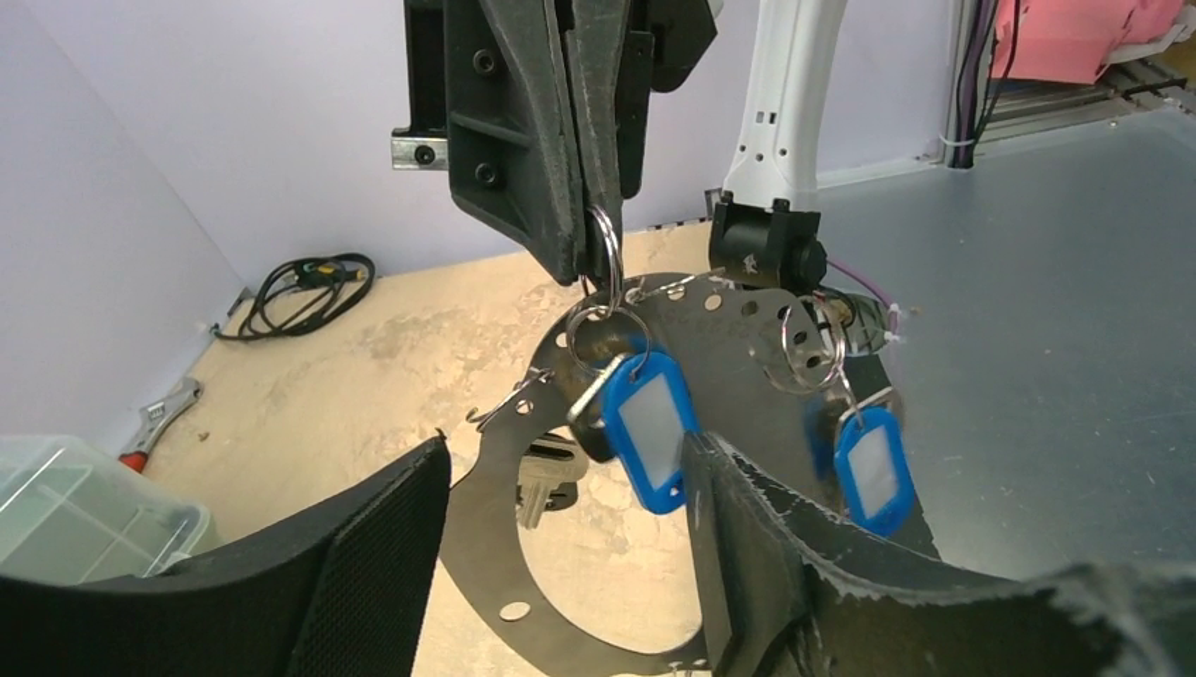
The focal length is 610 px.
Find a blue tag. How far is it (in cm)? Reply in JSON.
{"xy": [649, 416], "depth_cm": 13.2}
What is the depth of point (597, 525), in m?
0.482
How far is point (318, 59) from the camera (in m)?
0.723
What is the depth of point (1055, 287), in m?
0.546
